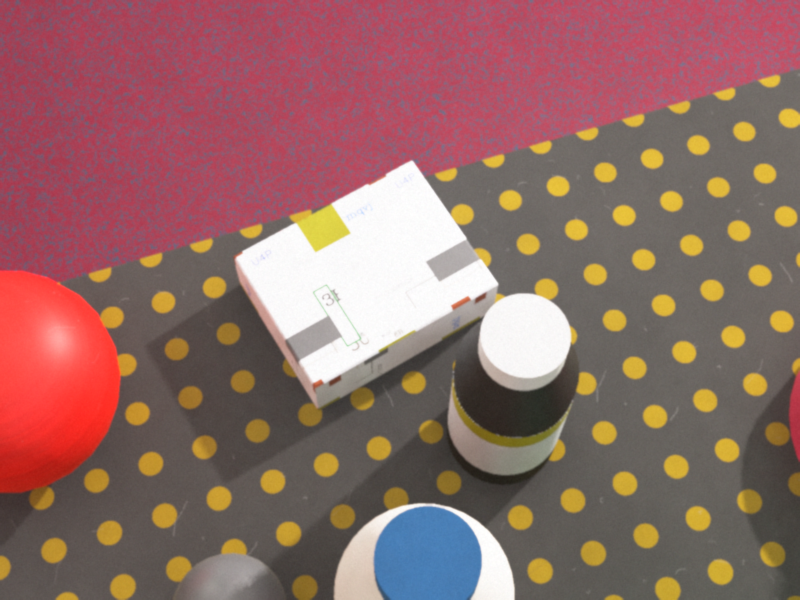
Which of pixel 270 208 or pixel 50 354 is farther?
pixel 270 208

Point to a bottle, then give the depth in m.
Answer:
(512,390), 0.457 m

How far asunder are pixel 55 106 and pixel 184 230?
7.97 inches

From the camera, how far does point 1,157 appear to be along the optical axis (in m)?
1.381

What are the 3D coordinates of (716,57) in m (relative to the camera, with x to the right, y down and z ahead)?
(0.337, -0.258, 1.434)

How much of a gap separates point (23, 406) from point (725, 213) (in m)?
0.306

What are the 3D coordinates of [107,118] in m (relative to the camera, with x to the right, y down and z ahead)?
(-0.304, -0.189, 1.400)

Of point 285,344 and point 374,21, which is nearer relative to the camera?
point 285,344

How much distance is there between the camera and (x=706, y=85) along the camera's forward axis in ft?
4.659

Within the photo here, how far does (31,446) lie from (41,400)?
1.8 cm

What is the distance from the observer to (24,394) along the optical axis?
47.6 centimetres

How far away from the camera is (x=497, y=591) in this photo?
1.316ft

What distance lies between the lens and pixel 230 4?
145.6cm

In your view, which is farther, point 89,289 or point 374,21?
point 374,21

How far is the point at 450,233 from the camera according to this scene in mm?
550

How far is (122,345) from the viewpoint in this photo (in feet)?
1.841

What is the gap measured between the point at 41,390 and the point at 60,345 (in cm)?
1.8

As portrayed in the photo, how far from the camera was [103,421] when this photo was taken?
1.657 ft
